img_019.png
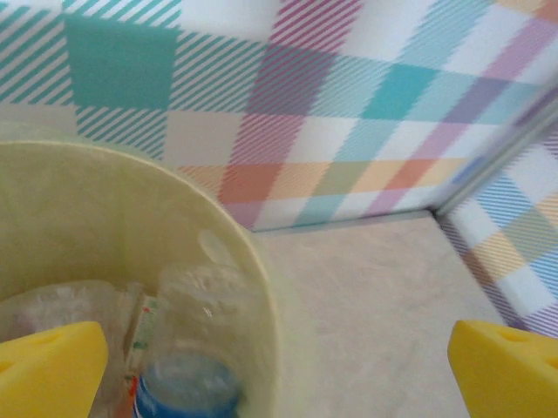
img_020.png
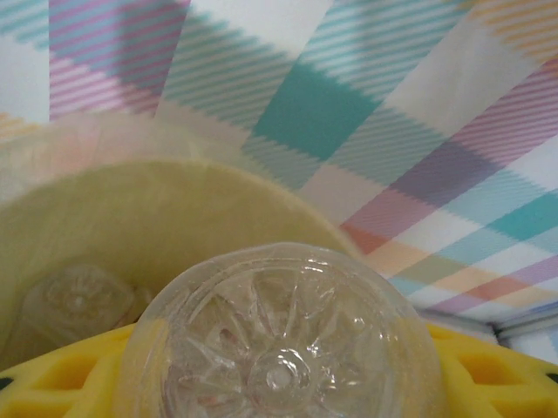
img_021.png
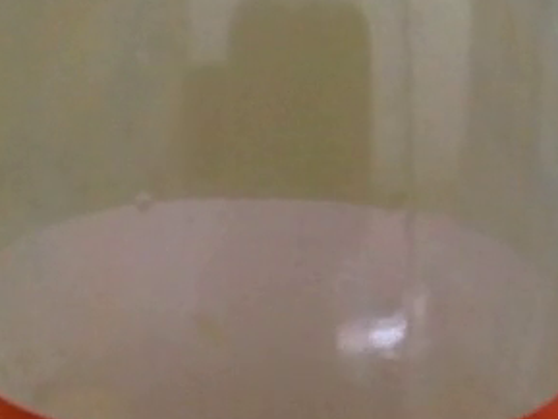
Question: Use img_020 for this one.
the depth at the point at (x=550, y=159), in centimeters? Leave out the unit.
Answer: 35.7

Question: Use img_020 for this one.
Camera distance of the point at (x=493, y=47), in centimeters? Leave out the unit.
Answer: 26.0

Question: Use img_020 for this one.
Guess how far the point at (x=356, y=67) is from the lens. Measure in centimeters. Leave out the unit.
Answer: 27.5

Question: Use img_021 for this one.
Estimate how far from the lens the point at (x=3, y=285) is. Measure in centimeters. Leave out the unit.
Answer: 6.4

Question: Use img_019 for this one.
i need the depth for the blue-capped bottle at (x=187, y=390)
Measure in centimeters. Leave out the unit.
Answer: 20.5

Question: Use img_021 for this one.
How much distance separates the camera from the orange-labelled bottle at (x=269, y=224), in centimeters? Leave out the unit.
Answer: 6.1

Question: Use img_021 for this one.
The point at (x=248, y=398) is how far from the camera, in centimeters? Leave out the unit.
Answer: 5.6

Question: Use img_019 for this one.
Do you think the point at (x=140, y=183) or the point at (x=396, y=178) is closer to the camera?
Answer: point at (x=140, y=183)

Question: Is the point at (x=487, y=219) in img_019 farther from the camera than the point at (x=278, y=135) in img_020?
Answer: Yes.

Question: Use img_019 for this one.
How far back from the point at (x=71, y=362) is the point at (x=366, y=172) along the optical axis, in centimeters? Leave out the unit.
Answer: 53.3

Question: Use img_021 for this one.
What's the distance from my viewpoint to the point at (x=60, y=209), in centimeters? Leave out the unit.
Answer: 6.4

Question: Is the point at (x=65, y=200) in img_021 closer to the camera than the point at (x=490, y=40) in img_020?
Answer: Yes.

